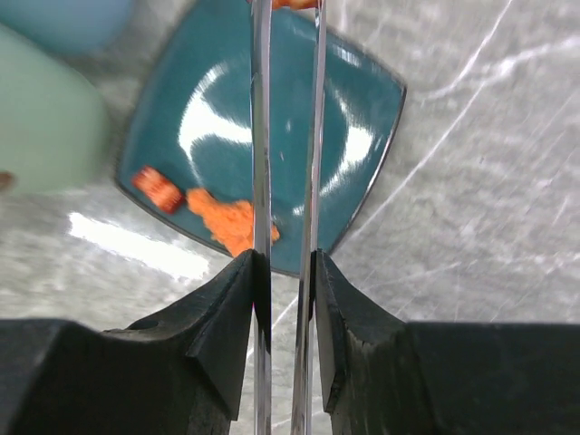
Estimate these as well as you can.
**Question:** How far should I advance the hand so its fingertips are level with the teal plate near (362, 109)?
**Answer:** 6.1 inches

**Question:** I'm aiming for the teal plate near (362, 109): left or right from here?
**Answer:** right

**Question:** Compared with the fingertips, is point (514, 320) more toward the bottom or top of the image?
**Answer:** bottom

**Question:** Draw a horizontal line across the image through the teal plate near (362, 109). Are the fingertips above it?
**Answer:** no

